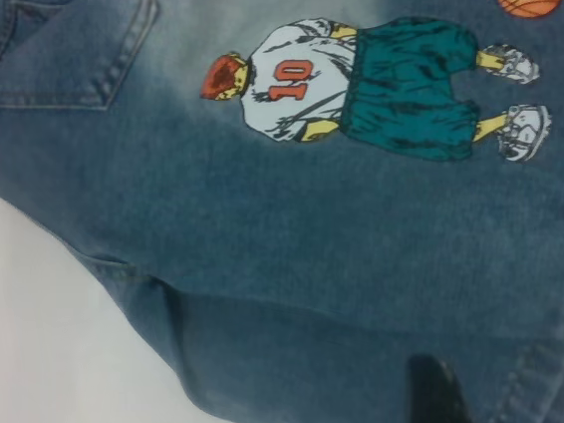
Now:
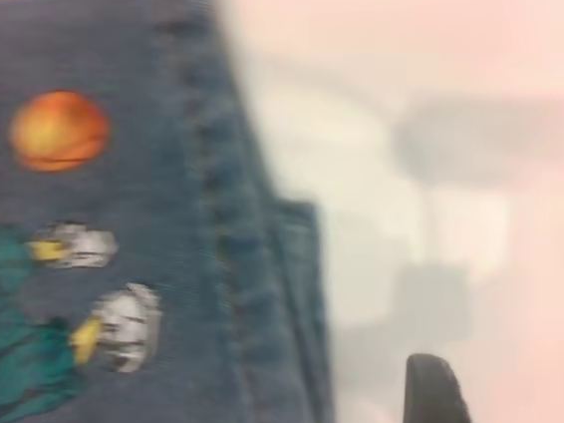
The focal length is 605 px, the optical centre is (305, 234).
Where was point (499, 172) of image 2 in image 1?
out of view
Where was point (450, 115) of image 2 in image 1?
out of view
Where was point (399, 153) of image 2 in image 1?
out of view
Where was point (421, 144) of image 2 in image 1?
out of view
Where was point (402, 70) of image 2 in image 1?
out of view
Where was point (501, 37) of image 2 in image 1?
out of view
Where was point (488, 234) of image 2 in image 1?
out of view
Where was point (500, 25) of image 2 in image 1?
out of view
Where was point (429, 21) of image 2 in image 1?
out of view
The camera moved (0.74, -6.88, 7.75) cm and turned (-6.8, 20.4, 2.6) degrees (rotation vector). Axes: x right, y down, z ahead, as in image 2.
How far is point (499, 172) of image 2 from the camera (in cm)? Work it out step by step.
In image 1: out of view, so can't triangulate
Estimated depth ~ 21.7 cm
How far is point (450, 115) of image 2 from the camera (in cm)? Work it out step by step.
In image 1: out of view, so can't triangulate
Estimated depth ~ 21.8 cm
